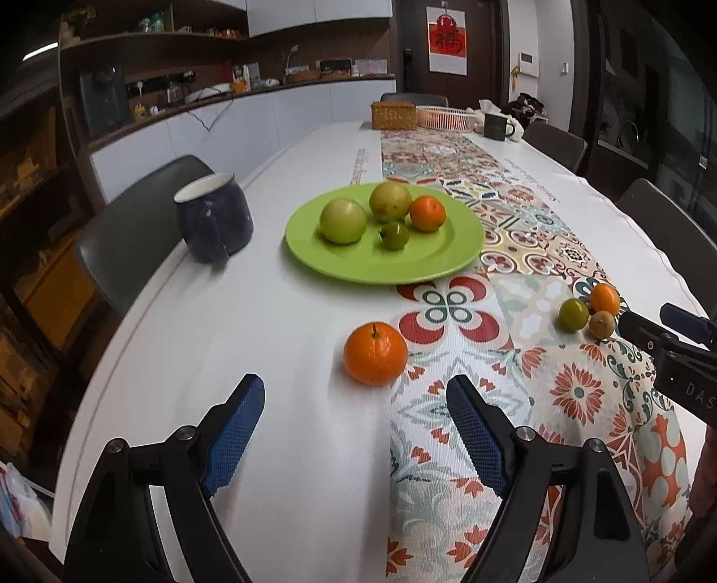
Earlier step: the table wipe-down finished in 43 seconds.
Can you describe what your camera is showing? An open gripper is over a long white table with a patterned runner, where there are a green plate of fruit, more loose fruit and a dark mug, with chairs and cabinets around it.
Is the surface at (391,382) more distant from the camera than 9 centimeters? Yes.
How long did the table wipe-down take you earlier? The table wipe-down took 43 seconds.
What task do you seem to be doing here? Probably picking up fruit from the table
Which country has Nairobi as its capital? Kenya
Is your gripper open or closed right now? Open
